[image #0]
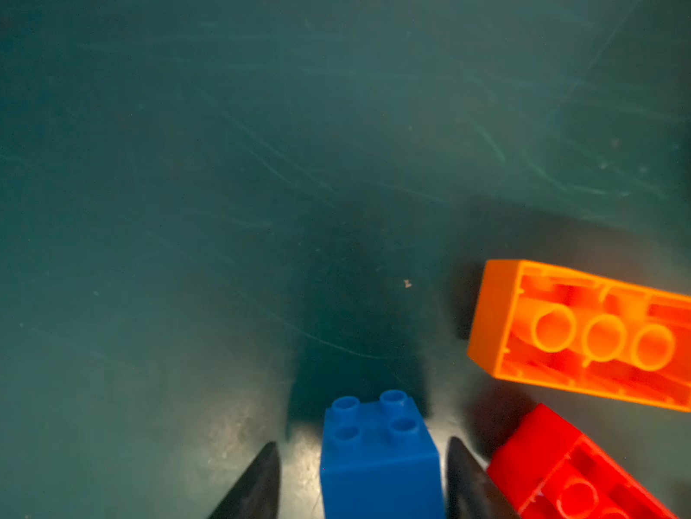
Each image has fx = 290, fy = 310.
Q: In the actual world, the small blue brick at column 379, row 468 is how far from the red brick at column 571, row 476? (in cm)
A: 6.5
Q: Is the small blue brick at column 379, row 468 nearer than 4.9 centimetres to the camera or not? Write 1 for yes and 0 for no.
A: 0
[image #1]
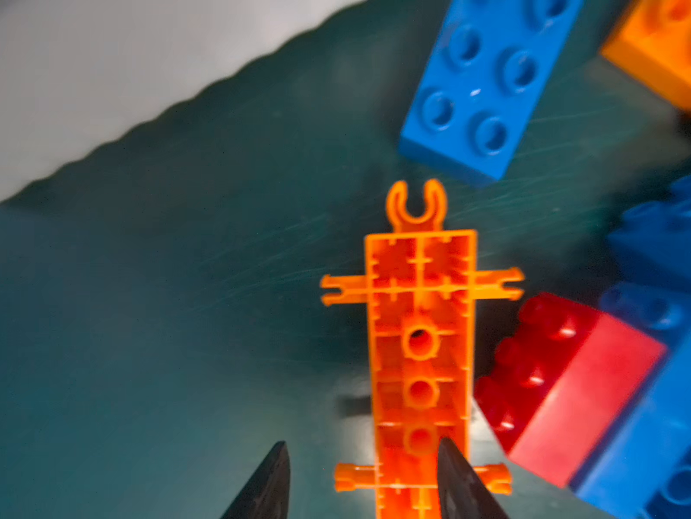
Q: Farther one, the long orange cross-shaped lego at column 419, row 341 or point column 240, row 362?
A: point column 240, row 362
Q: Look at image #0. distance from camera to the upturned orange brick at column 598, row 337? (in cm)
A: 8.2
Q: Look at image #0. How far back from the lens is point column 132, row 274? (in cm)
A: 10.1
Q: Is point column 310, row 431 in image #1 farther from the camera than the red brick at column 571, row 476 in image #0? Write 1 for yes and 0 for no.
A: 1
